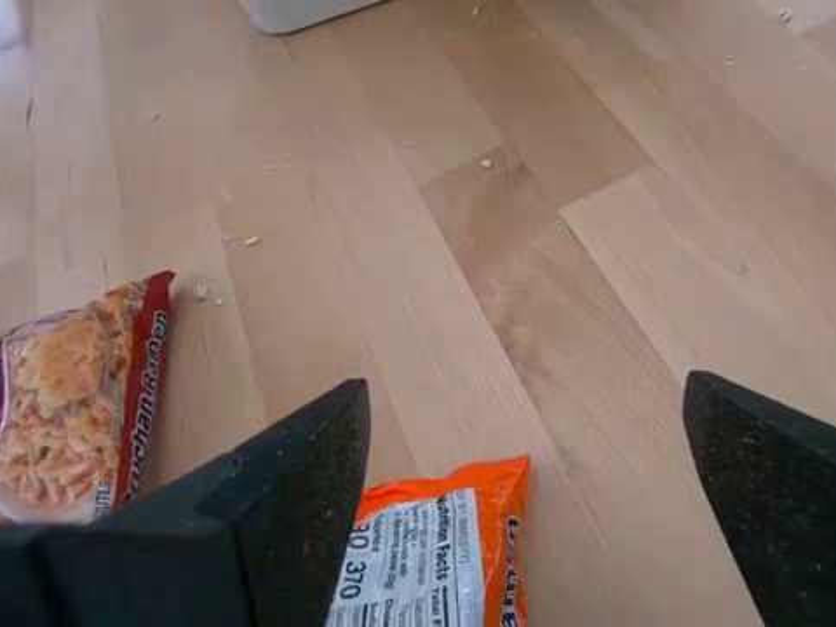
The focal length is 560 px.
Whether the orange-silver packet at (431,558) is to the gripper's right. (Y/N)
N
